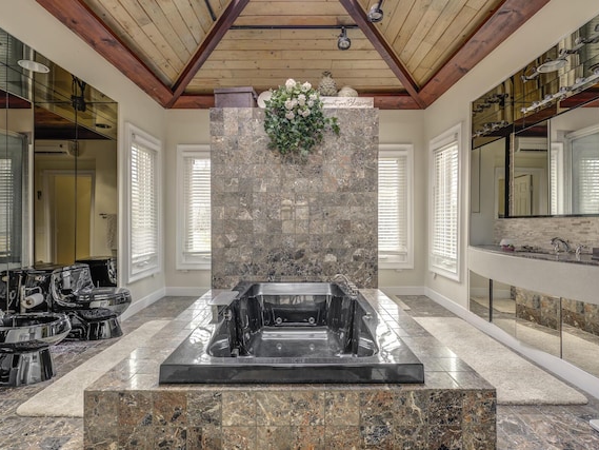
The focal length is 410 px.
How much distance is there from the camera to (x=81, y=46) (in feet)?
12.0

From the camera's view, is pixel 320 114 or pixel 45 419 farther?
pixel 320 114

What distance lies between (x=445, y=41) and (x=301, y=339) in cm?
342

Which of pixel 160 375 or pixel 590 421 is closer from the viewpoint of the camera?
pixel 160 375

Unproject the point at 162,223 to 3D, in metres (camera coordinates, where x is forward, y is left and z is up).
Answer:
(5.72, 1.92, 0.01)

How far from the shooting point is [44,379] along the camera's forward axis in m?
2.73

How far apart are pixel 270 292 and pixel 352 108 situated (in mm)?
2044

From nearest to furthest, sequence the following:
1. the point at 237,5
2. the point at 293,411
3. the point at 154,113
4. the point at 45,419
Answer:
the point at 293,411 → the point at 45,419 → the point at 237,5 → the point at 154,113

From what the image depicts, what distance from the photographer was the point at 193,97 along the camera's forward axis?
5.71 meters

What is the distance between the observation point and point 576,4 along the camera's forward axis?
2876 mm

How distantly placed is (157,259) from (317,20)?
3.63m

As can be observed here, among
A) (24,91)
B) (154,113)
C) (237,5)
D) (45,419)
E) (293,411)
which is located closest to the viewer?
(293,411)

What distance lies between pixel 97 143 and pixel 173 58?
5.10ft

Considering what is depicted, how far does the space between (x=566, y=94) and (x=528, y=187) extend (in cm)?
87

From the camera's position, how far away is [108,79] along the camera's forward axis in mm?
4149

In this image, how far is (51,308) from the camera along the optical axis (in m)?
3.35

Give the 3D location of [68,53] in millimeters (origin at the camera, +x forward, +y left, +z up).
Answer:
(3485, 1982, 1474)

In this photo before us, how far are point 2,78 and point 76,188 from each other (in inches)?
45.4

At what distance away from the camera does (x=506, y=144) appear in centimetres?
390

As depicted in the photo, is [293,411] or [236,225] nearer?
[293,411]

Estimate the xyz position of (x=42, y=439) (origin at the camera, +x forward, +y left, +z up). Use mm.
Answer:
(2012, 1276, -1067)

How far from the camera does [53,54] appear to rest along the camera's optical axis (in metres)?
3.28

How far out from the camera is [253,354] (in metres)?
2.84
